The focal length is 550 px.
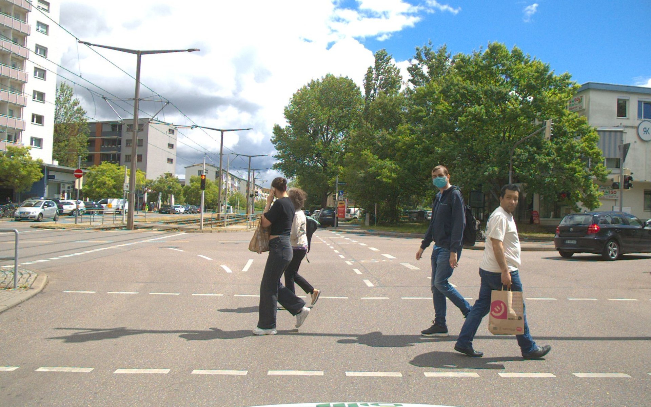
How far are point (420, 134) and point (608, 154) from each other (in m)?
13.5

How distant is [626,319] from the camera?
24.3ft

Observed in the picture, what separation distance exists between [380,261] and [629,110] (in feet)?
112

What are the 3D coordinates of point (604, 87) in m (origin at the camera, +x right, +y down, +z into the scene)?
(20.01, -7.87, 40.12)

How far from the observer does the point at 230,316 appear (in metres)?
7.32

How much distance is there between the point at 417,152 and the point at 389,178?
9.33 feet

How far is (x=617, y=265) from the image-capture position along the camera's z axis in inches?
573

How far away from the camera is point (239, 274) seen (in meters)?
11.7

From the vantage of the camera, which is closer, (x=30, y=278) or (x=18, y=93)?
(x=30, y=278)

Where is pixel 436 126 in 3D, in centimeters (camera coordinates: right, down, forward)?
(698, -466, 3626)

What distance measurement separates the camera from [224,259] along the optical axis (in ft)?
49.5

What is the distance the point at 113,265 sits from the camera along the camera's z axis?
515 inches

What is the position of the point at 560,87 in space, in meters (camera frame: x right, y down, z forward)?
(14.82, -6.91, 35.29)

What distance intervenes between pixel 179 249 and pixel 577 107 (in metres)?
34.1

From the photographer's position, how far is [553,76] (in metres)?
33.2

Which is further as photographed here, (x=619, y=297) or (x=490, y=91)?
(x=490, y=91)

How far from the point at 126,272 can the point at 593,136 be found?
3184 centimetres

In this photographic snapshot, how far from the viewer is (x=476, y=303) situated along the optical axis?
218 inches

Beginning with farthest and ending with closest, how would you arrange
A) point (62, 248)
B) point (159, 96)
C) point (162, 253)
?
point (159, 96), point (62, 248), point (162, 253)

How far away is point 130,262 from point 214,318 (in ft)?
25.0

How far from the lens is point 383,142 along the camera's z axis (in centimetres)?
4603

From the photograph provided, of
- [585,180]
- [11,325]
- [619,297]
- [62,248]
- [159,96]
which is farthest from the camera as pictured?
[585,180]
